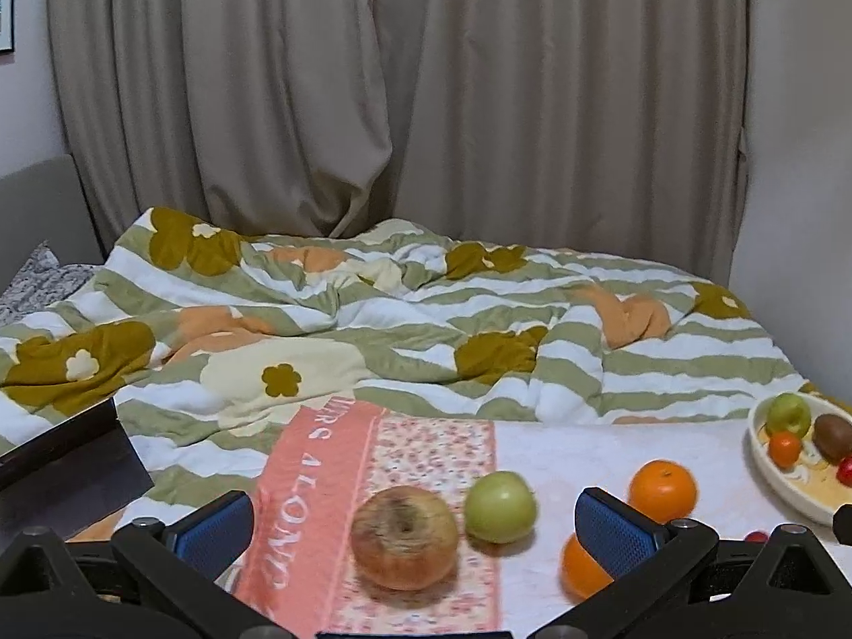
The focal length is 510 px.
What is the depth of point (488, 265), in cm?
128.5
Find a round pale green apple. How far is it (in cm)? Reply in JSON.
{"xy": [501, 505], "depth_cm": 34.3}
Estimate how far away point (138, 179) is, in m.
1.333
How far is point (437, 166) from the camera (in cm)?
138.7
